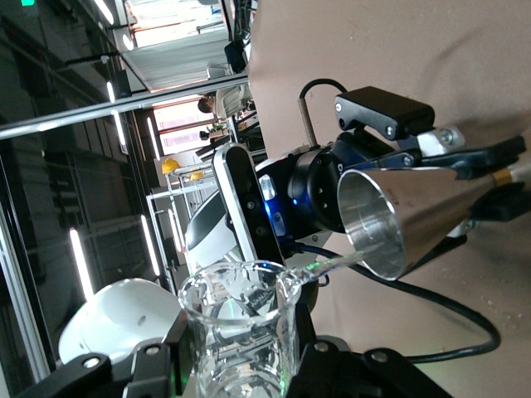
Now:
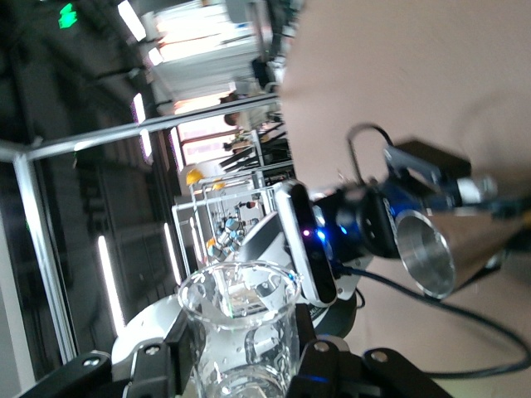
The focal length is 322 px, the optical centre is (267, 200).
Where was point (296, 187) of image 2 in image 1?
moved
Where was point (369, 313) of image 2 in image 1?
[336, 293]
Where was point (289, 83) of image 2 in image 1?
[258, 62]
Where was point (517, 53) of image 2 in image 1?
out of view
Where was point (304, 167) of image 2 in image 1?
[274, 148]
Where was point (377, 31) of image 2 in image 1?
out of view
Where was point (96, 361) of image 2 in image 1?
on the gripper
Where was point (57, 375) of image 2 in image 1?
on the gripper
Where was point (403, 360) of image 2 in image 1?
on the gripper
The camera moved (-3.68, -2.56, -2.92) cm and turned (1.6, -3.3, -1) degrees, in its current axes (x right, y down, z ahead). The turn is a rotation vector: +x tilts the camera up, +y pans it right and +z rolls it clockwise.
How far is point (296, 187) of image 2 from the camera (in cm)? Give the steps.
Same point in image 1: it moved, so can't triangulate
Depth ≈ 27.8 cm
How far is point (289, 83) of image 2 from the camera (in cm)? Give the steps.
Same point in image 1: (258, 62)
Lens distortion: small
With the camera's turn undone = (258, 62) rotated by (-1.6, 3.3, 1) degrees = (279, 73)
Parallax in x = 279 - 289 = -10 px
Pixels from centre = 279 - 267 = 12 px
Depth = (focal length × move right - pixels from centre × move ahead) / parallax = (322 × (-3.68) - 12 × (-2.92)) / (-10) = (-1184.96 - (-35.04)) / (-10) = -1149.92 / (-10) = 115.0 cm
